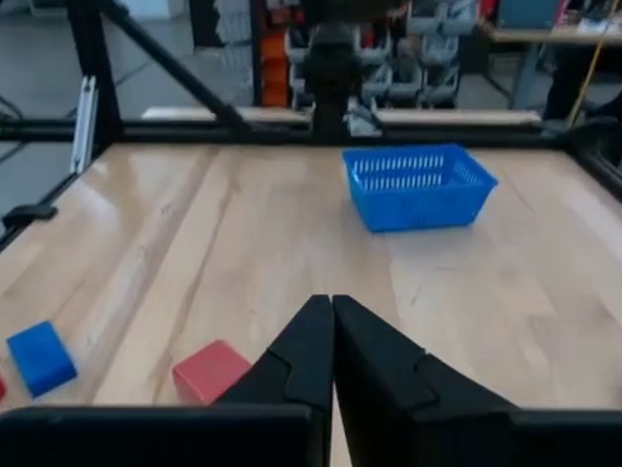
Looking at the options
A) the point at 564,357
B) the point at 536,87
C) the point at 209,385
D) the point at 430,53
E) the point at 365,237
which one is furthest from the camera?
the point at 536,87

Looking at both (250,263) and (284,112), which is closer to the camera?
(250,263)

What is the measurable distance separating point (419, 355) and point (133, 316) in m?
0.38

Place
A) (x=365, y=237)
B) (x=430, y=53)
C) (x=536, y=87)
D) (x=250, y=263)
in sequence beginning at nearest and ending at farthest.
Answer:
(x=250, y=263)
(x=365, y=237)
(x=430, y=53)
(x=536, y=87)

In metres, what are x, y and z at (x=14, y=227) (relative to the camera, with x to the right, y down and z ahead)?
(-0.354, -0.008, 0.526)

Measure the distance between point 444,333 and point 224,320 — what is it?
0.19m

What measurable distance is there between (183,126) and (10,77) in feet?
11.97

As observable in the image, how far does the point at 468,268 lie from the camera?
0.47 metres

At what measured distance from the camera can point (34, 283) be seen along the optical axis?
440 mm

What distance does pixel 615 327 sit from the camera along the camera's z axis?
15.89 inches

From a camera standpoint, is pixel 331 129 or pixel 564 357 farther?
pixel 331 129

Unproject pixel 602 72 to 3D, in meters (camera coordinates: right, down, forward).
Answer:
(1.579, -0.870, 2.576)

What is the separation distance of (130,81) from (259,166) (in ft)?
11.26

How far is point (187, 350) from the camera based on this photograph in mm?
370

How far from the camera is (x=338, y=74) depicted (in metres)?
0.69

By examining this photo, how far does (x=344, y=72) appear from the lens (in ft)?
2.26

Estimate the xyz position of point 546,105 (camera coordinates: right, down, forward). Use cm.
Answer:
(133.7, -72.9, 269.3)

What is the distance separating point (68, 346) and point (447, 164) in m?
0.49

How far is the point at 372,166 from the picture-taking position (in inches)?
23.89

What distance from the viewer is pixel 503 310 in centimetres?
42.1

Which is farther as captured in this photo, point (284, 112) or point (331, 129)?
point (284, 112)

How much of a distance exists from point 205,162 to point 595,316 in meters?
0.53

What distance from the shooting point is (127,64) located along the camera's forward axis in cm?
395.1
